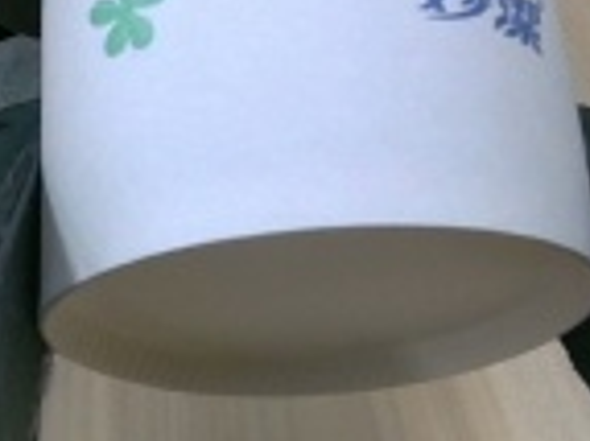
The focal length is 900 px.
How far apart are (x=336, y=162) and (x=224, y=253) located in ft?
0.03

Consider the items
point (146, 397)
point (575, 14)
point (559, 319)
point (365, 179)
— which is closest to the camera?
point (365, 179)

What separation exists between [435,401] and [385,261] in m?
0.14

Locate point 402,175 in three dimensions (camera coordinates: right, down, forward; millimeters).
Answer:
(8, -3, 65)

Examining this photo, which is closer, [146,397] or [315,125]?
[315,125]

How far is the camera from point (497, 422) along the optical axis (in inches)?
7.72

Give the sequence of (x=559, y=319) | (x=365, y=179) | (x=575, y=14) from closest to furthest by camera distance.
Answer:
(x=365, y=179), (x=559, y=319), (x=575, y=14)

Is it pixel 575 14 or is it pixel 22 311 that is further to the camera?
pixel 575 14

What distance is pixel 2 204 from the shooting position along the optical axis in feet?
0.24

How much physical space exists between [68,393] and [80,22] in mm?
177

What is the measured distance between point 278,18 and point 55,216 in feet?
0.08

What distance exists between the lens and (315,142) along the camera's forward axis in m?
0.06

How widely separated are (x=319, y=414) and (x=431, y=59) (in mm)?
152

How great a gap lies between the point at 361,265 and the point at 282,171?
0.01m

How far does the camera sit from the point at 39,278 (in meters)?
0.08

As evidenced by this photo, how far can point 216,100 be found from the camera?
6.5cm

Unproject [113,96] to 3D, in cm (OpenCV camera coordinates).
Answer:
(-1.4, -1.0, 6.9)

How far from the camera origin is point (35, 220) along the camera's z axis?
7.7 cm

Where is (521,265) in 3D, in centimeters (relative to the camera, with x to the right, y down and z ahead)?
(1.8, 0.3, 7.3)

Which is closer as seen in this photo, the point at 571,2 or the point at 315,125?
the point at 315,125

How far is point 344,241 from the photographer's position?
0.07 m

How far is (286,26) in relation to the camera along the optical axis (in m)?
0.07

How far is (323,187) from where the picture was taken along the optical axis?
64 millimetres
